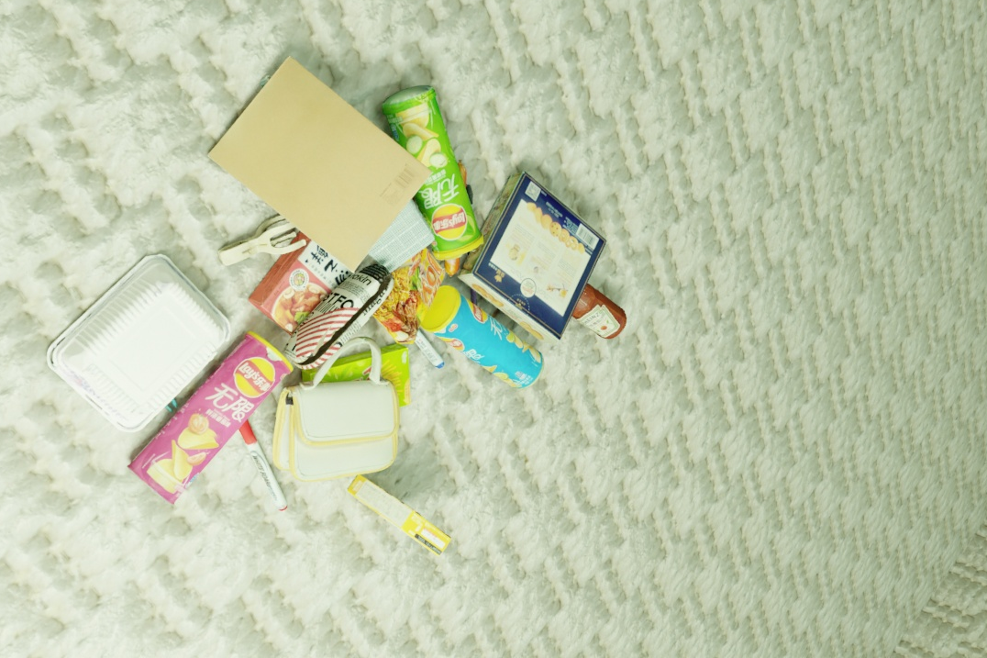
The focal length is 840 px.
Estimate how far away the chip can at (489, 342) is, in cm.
121.6
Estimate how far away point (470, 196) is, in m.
1.198
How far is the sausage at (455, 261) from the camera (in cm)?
117.1
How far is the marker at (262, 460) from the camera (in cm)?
107.3
